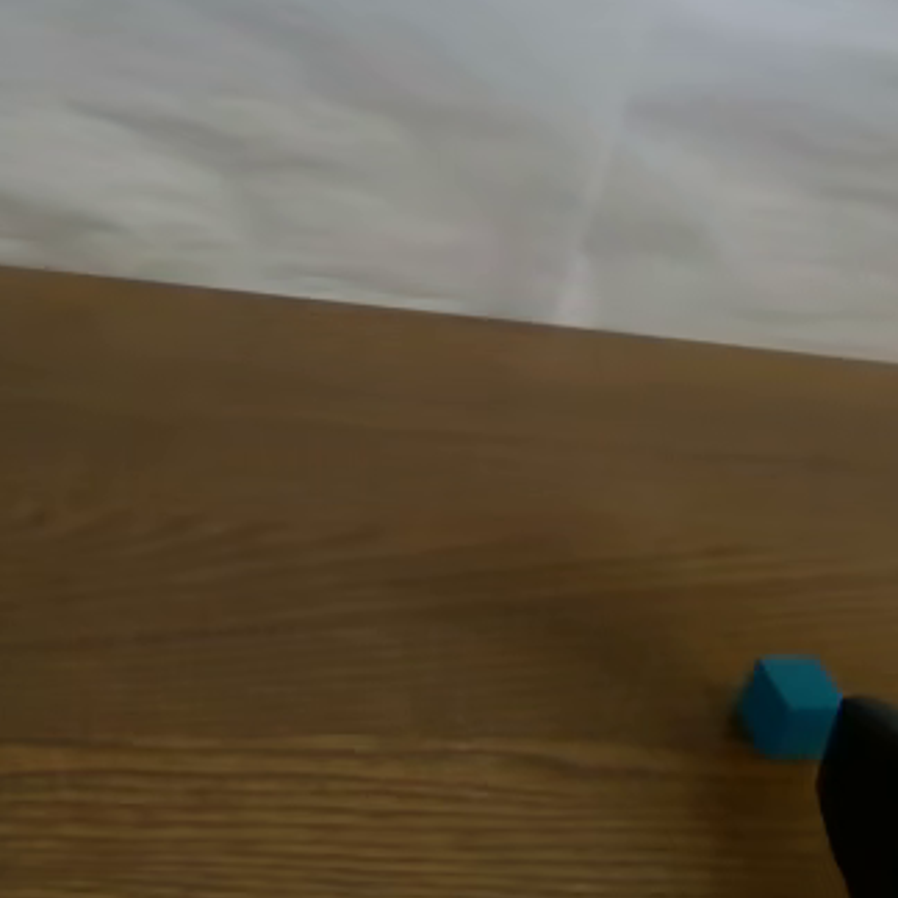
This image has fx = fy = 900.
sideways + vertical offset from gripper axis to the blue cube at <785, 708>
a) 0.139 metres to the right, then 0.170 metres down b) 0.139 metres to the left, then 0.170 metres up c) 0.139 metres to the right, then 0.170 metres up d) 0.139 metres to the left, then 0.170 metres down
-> a
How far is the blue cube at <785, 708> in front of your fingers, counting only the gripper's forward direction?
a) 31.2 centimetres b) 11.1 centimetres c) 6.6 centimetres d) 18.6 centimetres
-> d
